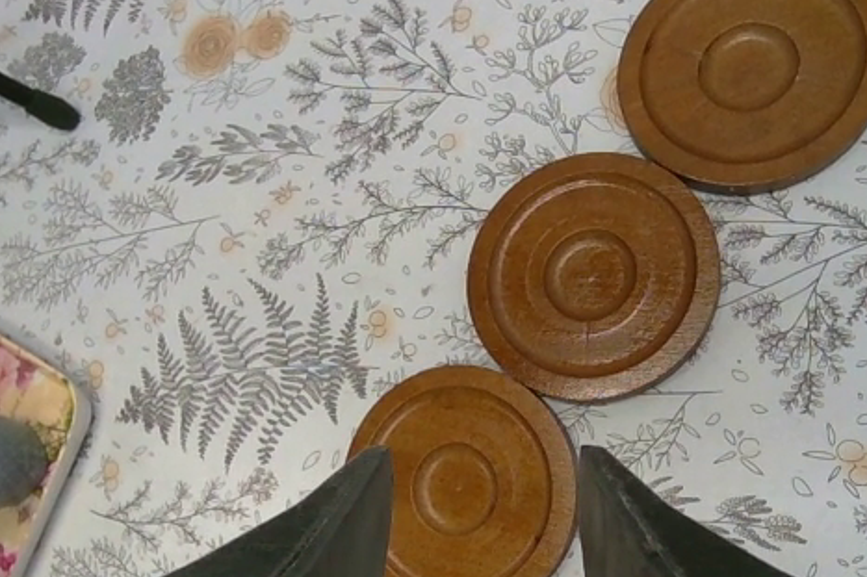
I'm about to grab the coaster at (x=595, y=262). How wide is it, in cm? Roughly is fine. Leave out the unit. 11
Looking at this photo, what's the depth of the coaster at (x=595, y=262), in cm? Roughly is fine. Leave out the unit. 32
